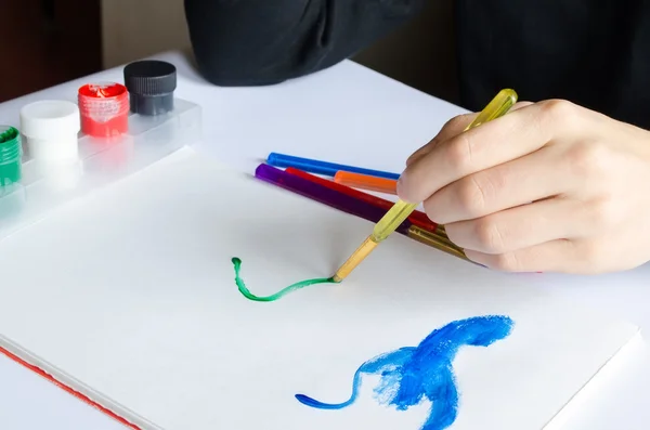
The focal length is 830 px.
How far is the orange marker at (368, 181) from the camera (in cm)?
68.8
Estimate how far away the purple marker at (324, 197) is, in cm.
66.7
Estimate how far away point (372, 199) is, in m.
0.666
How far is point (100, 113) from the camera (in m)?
0.685
